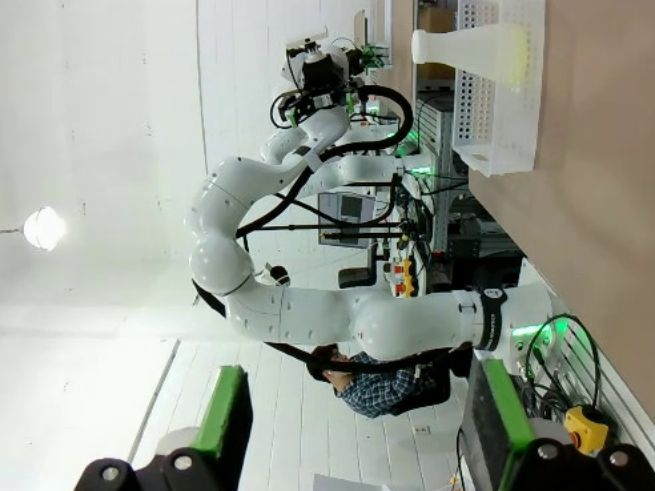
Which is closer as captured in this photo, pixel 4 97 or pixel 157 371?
pixel 157 371

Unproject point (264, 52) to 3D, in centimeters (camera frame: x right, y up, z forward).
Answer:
(-60.4, 182.1, 427.3)

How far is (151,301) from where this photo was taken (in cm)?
442.8

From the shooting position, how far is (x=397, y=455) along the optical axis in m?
2.798

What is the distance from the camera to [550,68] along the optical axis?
592 millimetres

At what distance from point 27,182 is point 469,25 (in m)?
5.189

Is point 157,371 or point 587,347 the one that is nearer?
point 587,347

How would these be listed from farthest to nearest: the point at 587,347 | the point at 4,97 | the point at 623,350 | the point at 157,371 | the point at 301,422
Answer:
the point at 4,97, the point at 157,371, the point at 301,422, the point at 587,347, the point at 623,350

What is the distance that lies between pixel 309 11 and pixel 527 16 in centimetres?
403.9

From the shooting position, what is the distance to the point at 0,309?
417.0 centimetres

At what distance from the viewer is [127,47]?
4.126 m

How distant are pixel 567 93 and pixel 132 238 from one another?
503.2cm

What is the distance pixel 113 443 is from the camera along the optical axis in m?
2.799

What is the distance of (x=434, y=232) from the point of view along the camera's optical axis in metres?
2.023

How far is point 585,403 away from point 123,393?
3314 mm

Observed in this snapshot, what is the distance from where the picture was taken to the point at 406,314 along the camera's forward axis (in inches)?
33.27

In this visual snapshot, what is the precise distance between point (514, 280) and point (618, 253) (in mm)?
2050

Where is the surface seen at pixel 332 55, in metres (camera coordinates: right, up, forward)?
(0.007, 0.348, 0.834)

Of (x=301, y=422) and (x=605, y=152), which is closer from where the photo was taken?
(x=605, y=152)

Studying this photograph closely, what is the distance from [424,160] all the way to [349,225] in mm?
550

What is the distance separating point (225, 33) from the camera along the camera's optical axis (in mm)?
4167

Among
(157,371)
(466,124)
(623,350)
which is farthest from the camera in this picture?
(157,371)

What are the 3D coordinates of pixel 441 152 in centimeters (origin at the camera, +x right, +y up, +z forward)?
(45.2, 37.2, 185.7)
